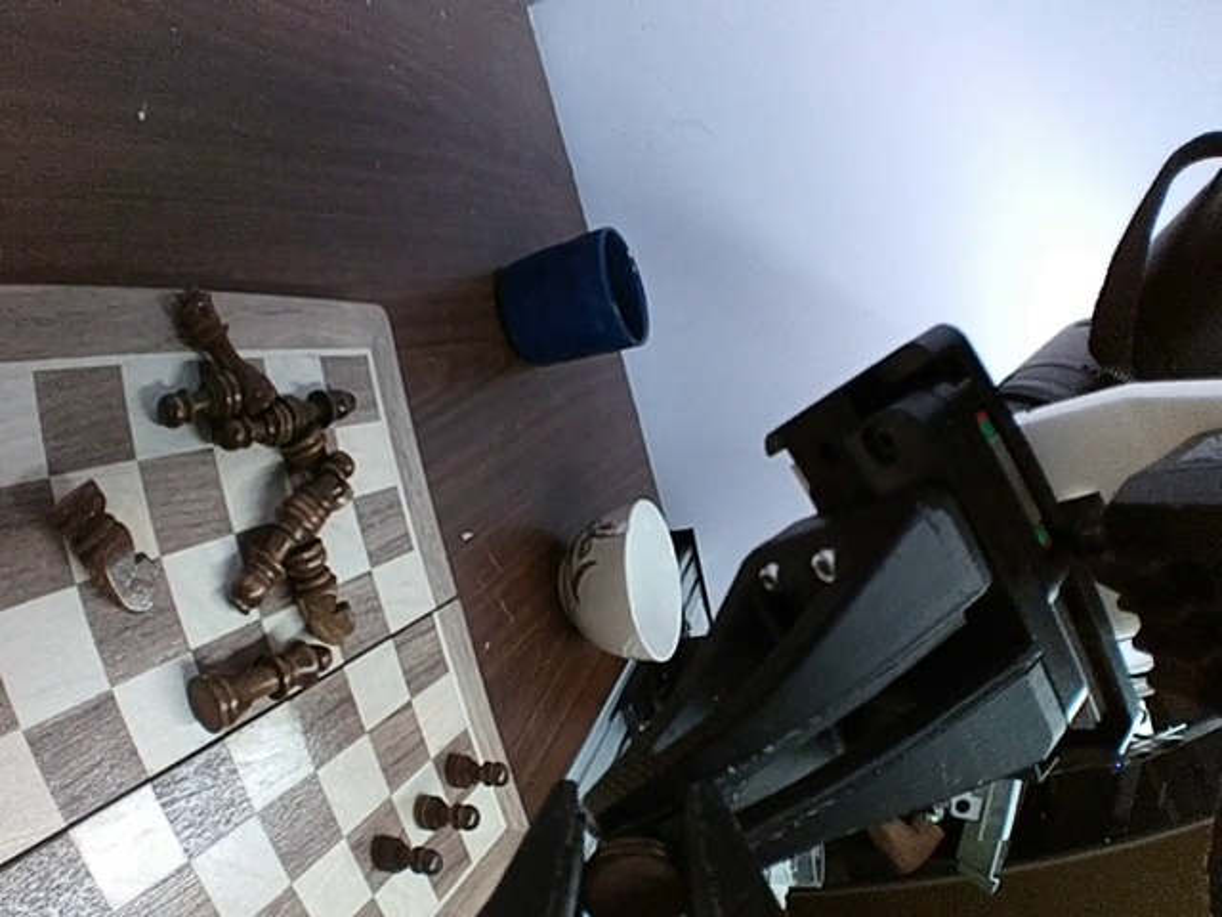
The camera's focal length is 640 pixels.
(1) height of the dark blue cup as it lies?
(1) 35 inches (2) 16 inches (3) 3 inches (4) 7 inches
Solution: (3) 3 inches
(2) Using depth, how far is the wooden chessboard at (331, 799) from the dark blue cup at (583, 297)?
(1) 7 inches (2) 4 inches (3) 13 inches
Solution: (3) 13 inches
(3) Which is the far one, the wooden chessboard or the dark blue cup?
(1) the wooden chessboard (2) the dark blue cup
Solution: (2) the dark blue cup
